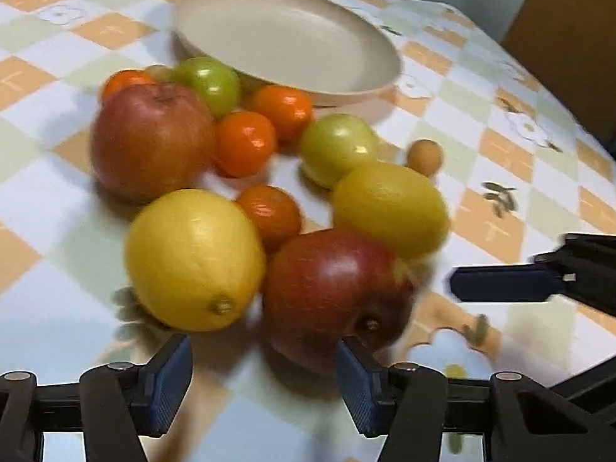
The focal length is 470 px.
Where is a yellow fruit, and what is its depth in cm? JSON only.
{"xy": [192, 248], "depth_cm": 16.9}
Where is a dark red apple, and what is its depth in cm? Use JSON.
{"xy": [332, 285], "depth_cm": 17.4}
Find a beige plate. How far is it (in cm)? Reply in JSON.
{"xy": [279, 34], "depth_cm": 39.4}
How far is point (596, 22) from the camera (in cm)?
65.7
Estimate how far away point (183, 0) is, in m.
0.354
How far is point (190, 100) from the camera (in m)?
0.224
